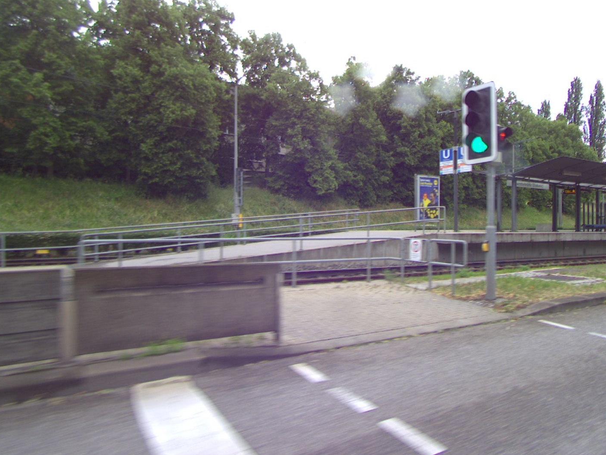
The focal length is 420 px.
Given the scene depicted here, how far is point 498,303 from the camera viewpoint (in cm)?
701

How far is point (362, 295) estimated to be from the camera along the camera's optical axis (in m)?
7.37

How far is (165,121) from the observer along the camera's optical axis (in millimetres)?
28235

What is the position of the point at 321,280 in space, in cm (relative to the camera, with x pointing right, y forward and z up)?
(40, 951, -114)

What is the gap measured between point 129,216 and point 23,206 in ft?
18.0

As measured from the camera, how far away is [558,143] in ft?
218

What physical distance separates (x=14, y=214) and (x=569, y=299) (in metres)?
25.7

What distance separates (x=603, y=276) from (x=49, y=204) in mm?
26795

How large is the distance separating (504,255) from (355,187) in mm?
25279

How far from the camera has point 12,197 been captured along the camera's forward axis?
24.3 metres

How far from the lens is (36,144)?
84.2ft

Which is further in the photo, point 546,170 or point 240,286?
point 546,170

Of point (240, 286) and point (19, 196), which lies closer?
point (240, 286)

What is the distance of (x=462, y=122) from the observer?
24.7 ft

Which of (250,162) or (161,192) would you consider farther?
(250,162)

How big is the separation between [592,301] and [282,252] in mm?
7229

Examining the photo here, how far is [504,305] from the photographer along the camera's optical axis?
6.85 metres

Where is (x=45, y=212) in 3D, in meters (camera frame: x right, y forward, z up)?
(-14.50, 24.09, 0.85)

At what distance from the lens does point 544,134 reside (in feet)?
220

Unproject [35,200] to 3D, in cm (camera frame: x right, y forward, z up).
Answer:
(-1548, 2474, 151)

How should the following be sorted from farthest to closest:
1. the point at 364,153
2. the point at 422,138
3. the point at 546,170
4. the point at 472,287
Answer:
the point at 422,138
the point at 364,153
the point at 546,170
the point at 472,287

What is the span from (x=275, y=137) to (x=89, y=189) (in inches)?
904

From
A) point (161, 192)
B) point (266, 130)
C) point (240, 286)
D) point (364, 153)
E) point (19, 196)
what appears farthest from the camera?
point (364, 153)
